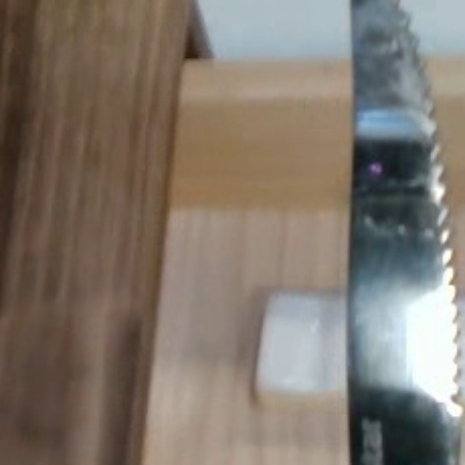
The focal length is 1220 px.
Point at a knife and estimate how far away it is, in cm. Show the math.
Location: (405, 413)
Opposite edges: (348, 334), (455, 334)
Apparent span = 455 - 348 = 107 px
Real span ≈ 1.5 cm
Distance from the camera = focal length * real span / apparent span = 1220 * 1.5 / 107 = 17.1 cm
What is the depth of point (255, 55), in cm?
54.0
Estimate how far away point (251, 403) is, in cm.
48.9
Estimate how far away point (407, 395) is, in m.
0.17
